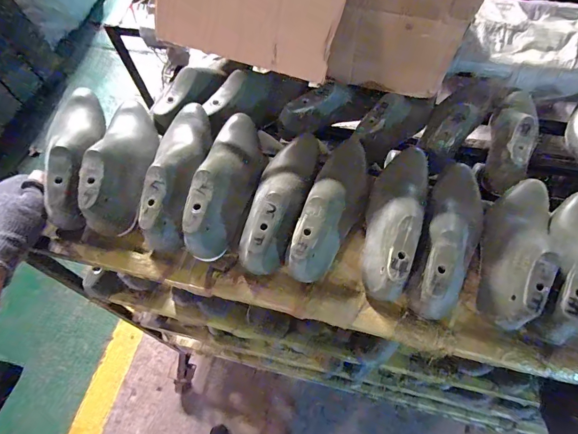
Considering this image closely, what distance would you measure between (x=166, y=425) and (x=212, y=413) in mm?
167

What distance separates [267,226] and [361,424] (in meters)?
1.170

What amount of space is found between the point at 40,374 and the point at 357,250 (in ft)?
4.752

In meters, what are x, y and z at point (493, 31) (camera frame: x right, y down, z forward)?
(0.418, -0.379, 0.689)

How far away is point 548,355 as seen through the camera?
0.391 metres

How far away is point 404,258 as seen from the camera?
1.262 ft

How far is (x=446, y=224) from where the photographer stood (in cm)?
40.5

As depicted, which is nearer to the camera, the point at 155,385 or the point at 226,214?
the point at 226,214

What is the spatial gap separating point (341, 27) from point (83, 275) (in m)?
0.581

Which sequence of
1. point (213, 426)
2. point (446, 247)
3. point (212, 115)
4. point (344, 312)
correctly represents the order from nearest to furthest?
point (446, 247)
point (344, 312)
point (212, 115)
point (213, 426)

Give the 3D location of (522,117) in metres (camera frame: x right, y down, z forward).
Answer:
(0.381, -0.162, 0.549)

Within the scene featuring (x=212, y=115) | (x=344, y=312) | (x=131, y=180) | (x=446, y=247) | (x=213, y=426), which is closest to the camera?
(x=446, y=247)

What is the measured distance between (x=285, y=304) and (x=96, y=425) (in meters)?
1.273

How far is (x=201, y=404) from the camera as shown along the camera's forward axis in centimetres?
128.9

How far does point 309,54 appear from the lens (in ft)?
1.549

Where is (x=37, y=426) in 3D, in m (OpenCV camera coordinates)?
(-0.898, 0.750, 1.268)

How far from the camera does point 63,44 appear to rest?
2267mm

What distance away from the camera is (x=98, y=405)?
51.43 inches

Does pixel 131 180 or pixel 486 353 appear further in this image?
pixel 131 180

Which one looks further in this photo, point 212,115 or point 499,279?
point 212,115

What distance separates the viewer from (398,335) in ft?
1.349

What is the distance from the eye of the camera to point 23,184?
48.0cm

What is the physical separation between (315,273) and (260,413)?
3.601 feet
